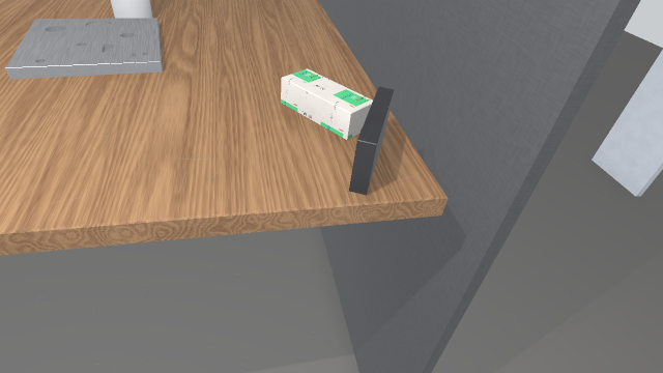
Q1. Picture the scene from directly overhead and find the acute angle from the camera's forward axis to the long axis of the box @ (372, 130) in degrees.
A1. About 10°.

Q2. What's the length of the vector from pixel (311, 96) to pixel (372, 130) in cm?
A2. About 14.3 centimetres.

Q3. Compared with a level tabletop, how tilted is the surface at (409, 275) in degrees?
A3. About 90°.

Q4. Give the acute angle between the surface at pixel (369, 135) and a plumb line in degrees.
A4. About 90°.

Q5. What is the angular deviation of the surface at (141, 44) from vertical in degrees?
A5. About 90°.

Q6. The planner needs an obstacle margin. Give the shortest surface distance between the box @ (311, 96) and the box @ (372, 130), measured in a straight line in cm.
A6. About 0.6 centimetres.

